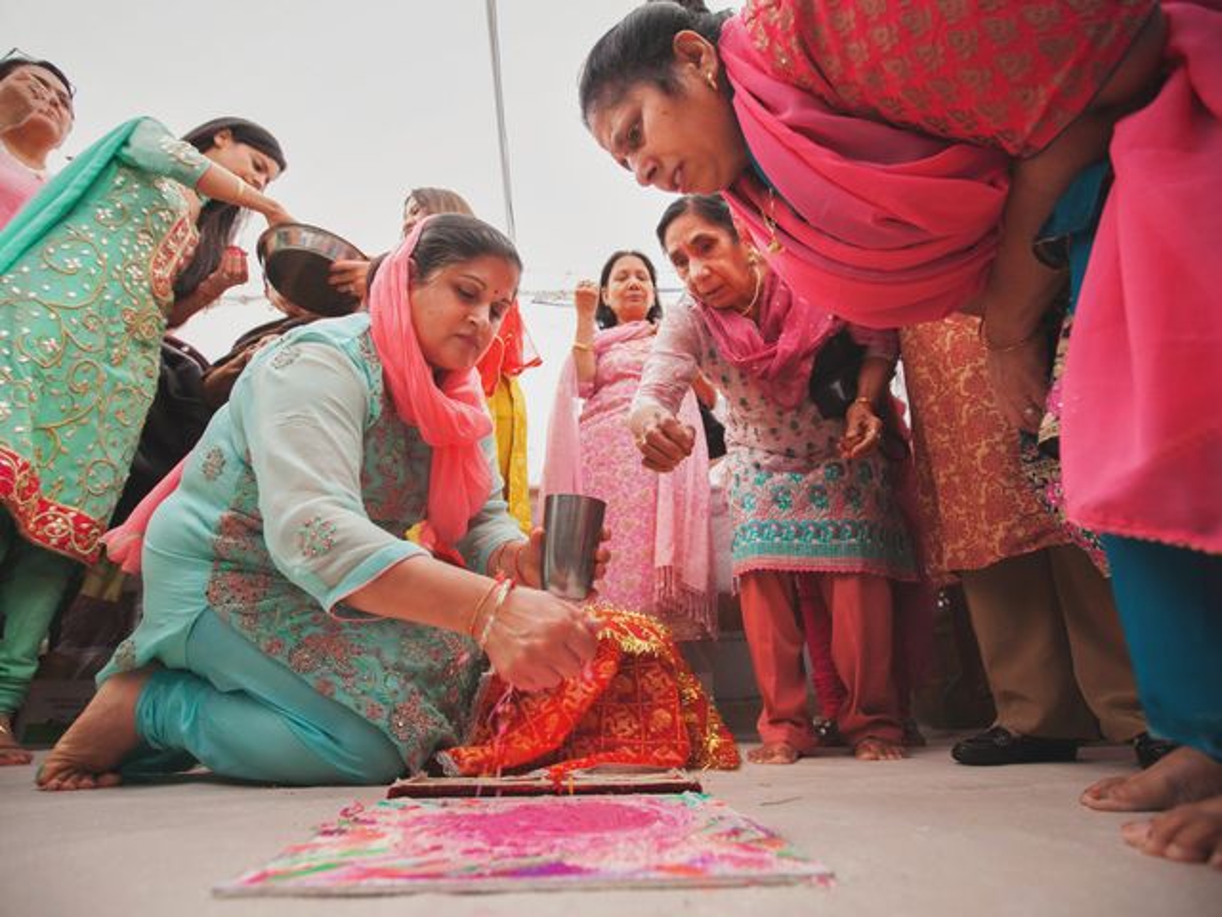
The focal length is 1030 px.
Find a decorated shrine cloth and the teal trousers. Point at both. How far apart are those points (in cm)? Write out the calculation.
Decorated shrine cloth: pixel (531, 851), depth ≈ 88.3 cm
Teal trousers: pixel (252, 721), depth ≈ 137.2 cm
Gap across the image ≈ 40.9 cm
Depth gap = 137.2 - 88.3 = 48.9 cm
Total distance = √(gap across the image² + depth gap²) = √(40.9² + 48.9²) = 63.7 cm
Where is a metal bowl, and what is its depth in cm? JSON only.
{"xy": [306, 266], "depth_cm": 185.3}
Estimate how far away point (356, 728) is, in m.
1.387
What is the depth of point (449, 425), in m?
1.482
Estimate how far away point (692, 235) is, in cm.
187.7
